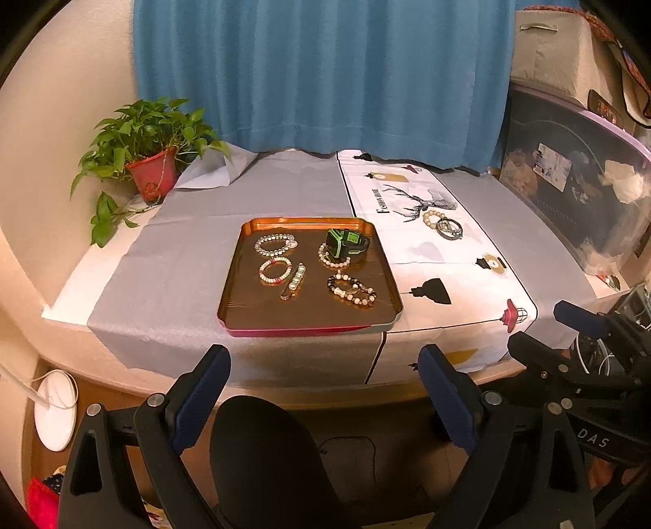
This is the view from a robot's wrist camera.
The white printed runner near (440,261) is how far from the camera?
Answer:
The distance between the lens and the white printed runner near (440,261) is 42.5 cm.
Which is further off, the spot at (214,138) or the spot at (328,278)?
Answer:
Of the spot at (214,138) and the spot at (328,278), the one farther from the camera is the spot at (214,138).
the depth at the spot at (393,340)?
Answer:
Judging by eye, the spot at (393,340) is 32.4 cm from the camera.
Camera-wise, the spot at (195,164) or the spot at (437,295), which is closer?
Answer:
In this photo, of the spot at (195,164) and the spot at (437,295), the one closer to the camera is the spot at (437,295).
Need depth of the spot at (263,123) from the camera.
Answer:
The distance from the camera to the spot at (263,123) is 66.2 cm.
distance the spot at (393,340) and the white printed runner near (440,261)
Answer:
The straight-line distance between the spot at (393,340) and the white printed runner near (440,261) is 19.3 cm.
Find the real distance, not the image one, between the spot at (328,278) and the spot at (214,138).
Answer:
Measured in 3D, the distance from the spot at (328,278) to the spot at (214,138) is 50.4 cm.
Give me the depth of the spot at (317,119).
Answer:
Relative to the camera, the spot at (317,119) sits at a depth of 67.1 cm.
